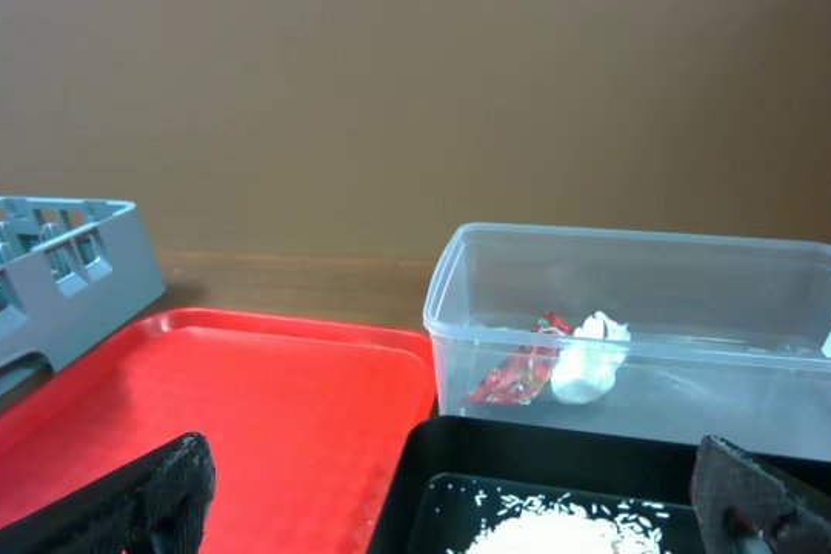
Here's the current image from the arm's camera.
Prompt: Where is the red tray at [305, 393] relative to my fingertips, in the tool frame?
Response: 119 mm to the left, 179 mm down, 250 mm forward

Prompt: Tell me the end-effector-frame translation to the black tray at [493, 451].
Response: 25 mm to the right, 163 mm down, 171 mm forward

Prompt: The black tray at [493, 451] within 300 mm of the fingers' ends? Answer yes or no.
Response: yes

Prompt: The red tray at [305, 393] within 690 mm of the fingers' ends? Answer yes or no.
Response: yes

